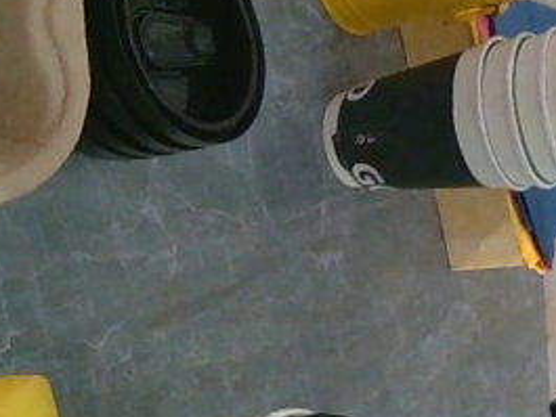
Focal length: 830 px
(1) I need to know which of the surface at x=364, y=28 and the surface at x=225, y=122 is farther from the camera. Tell me briefly.
Solution: I'd go with the surface at x=364, y=28.
(2) I need to know which of the surface at x=359, y=195 and the surface at x=433, y=103 is farther from the camera. Tell me briefly.
Solution: I'd go with the surface at x=359, y=195.
(3) I need to know which of the surface at x=408, y=118 and the surface at x=202, y=78 is farther from the camera. Tell me briefly.
Solution: I'd go with the surface at x=408, y=118.
(4) How far from the camera would you say the surface at x=433, y=7 is? (in cm) Tell me briefly.
Solution: About 48.8 cm from the camera.
